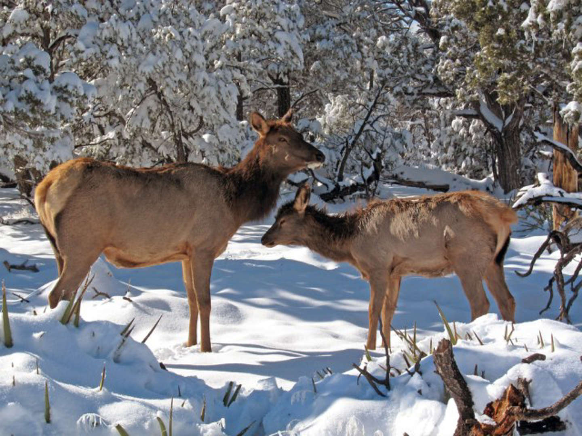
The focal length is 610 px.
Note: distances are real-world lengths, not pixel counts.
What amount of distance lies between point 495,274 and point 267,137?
321 cm

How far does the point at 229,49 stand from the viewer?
19938 millimetres

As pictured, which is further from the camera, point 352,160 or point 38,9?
point 352,160

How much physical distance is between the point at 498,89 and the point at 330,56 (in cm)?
1302

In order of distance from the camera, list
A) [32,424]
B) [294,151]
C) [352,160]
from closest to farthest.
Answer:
[32,424], [294,151], [352,160]

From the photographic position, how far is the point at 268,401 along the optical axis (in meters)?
3.60

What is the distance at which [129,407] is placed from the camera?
299 cm

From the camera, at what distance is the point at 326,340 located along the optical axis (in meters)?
6.86

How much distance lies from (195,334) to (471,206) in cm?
337

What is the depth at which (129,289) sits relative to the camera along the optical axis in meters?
8.65

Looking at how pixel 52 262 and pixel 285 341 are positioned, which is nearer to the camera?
pixel 285 341

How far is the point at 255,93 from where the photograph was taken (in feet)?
86.8

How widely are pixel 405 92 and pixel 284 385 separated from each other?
19.0m

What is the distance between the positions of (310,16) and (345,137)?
19.0 ft

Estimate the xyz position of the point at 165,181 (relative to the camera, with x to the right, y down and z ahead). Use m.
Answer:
(-1.42, -0.41, 6.93)

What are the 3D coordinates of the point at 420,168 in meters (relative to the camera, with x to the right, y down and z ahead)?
(5.25, -2.00, 24.77)

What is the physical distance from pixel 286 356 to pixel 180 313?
2.03m

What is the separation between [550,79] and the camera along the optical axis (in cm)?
1223

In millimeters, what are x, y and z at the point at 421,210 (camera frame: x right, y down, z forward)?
(1473, -84, 6906)

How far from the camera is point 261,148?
7.75m

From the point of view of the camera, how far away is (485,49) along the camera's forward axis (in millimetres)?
10664

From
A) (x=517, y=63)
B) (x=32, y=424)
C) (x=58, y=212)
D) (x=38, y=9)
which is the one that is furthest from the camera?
(x=38, y=9)

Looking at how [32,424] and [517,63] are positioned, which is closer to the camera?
[32,424]
